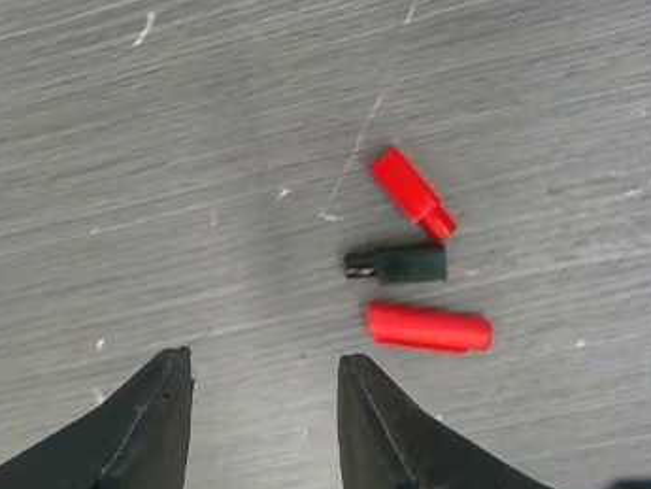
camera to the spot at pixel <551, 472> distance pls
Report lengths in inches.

~10.4 inches.

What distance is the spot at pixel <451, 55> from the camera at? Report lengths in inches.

~9.8 inches.

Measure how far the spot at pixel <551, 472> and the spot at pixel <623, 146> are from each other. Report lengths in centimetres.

~11.5 centimetres.

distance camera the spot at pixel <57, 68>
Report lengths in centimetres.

~25.4 centimetres.

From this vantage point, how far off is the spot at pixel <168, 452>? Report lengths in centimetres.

~11.3 centimetres.

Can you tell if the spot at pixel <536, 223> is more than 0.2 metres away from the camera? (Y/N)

Y.

